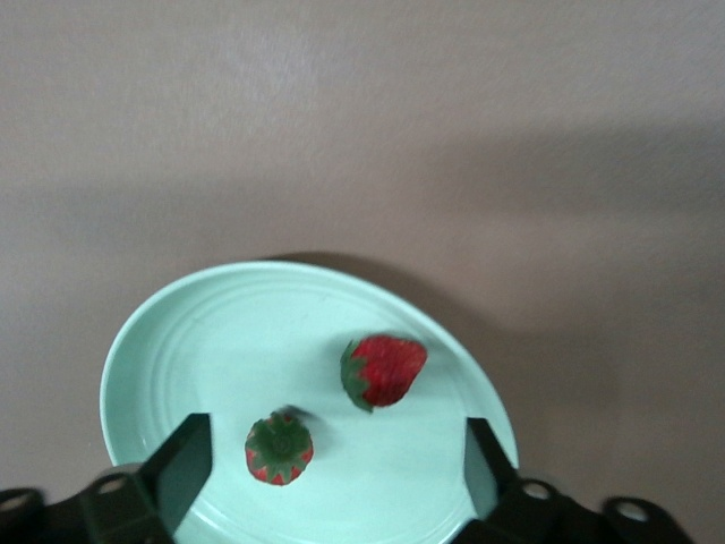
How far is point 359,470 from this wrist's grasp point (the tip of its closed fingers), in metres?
0.072

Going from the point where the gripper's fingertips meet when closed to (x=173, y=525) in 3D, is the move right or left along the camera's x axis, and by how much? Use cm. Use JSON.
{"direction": "left", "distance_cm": 4.3}

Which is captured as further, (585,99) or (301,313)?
(301,313)

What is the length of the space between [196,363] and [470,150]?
16.4 centimetres

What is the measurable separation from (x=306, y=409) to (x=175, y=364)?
0.230ft

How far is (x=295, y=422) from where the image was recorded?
210 millimetres

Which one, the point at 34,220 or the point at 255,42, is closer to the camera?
the point at 255,42

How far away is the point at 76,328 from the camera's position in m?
0.231

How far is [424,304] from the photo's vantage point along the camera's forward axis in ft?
0.635

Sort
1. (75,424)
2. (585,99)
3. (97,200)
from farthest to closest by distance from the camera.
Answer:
(75,424) → (97,200) → (585,99)

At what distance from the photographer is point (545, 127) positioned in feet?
0.530

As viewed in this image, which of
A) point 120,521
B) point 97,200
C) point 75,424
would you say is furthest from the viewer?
point 75,424

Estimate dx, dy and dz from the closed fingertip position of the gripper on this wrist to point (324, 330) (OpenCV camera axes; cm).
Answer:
(-0.9, -3.8, 3.6)

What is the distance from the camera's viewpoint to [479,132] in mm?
166

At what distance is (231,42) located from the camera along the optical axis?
17.0 cm

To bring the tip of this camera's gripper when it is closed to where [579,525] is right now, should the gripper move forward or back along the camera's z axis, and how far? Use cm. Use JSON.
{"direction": "back", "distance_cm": 6.4}

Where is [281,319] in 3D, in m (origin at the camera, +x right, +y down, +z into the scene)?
(-0.039, 0.019, 0.202)

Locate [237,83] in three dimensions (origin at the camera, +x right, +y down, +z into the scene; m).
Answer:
(-0.052, -0.077, 0.175)

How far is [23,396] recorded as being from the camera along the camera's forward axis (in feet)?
0.840

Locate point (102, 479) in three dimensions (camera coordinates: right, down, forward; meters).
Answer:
(-0.064, 0.049, 0.106)

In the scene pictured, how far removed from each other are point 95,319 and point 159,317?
55mm

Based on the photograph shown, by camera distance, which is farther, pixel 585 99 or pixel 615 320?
pixel 615 320

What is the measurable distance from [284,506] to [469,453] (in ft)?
0.475

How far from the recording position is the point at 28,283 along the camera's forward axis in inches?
8.93

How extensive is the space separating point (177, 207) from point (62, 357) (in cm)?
11.9

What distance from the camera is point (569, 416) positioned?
0.201 metres

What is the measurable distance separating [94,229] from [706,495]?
31.4 centimetres
